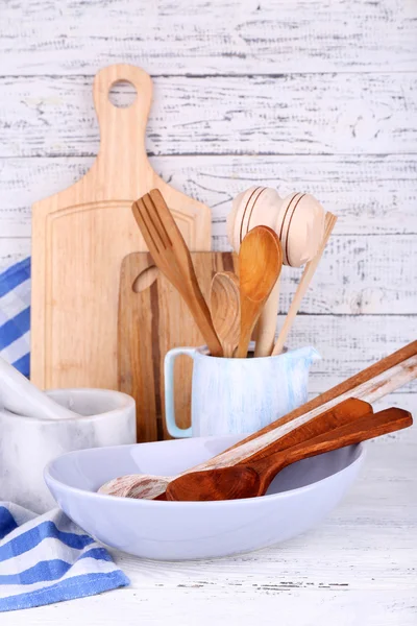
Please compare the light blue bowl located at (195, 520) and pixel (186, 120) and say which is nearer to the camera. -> the light blue bowl located at (195, 520)
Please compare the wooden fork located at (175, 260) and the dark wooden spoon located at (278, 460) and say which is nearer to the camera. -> the dark wooden spoon
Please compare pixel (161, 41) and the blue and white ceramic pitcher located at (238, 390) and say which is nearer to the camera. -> the blue and white ceramic pitcher located at (238, 390)
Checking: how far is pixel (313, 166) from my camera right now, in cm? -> 143 centimetres
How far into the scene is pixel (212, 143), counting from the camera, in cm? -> 143 centimetres
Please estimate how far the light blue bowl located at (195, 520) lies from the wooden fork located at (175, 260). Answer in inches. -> 14 inches
